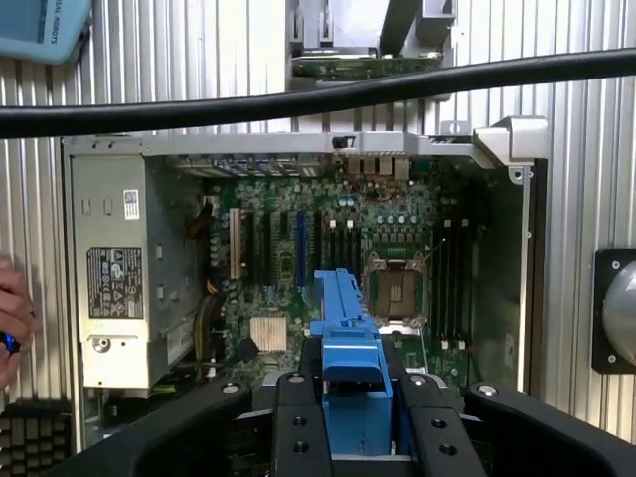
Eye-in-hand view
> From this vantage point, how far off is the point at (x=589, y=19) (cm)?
The camera is 47.2 centimetres from the point at (x=589, y=19).
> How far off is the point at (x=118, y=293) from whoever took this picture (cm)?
It's roughly 34.7 centimetres from the lens.
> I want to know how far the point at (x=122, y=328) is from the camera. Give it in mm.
About 349 millimetres.
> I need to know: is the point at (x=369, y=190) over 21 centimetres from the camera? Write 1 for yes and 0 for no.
1
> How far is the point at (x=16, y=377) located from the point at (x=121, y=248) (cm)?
Around 36.5 centimetres, point to point.
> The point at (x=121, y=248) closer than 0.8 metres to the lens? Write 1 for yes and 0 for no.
1
